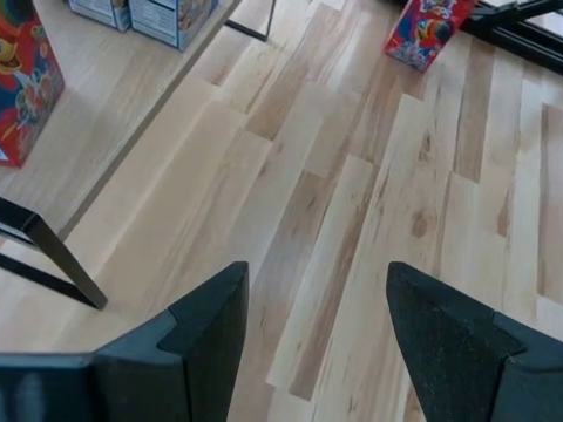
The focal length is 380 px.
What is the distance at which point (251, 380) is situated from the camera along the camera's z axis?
33.7cm

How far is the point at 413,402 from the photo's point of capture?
0.35m

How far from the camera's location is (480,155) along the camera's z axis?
51.8cm

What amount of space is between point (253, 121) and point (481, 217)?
0.31m

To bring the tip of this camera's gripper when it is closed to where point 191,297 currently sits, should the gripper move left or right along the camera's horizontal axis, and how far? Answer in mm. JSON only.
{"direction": "left", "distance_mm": 31}

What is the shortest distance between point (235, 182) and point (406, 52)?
1.134 ft

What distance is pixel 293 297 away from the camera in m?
0.38

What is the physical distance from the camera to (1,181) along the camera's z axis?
0.727ft

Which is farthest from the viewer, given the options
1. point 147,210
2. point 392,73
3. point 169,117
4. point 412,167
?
point 392,73

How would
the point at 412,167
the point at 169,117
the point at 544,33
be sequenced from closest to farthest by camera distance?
the point at 169,117
the point at 412,167
the point at 544,33

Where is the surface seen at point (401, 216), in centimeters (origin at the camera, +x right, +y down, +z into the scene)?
(14.2, 0.6, 44.7)

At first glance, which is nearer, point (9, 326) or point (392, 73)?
point (9, 326)

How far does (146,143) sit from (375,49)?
37.1cm

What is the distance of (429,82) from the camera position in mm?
564

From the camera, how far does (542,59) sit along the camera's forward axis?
63.5cm

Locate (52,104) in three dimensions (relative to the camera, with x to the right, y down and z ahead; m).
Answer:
(-0.149, -0.069, 0.248)

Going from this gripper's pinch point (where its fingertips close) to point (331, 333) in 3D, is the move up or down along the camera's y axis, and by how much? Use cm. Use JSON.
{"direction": "down", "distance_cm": 10.0}

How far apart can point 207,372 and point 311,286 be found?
12.83 inches

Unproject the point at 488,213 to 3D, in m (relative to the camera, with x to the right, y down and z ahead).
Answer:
(0.263, 0.004, 0.475)

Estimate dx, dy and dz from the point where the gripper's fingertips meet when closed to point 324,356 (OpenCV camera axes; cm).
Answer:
(2.8, 11.9, 25.0)

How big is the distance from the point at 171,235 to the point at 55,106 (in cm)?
16.5

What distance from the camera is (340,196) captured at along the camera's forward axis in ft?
1.45

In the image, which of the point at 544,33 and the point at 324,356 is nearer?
the point at 324,356

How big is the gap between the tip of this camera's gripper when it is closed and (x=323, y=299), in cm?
28.5

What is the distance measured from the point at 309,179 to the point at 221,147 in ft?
0.36

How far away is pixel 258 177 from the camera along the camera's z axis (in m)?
0.43

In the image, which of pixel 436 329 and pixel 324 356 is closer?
pixel 436 329
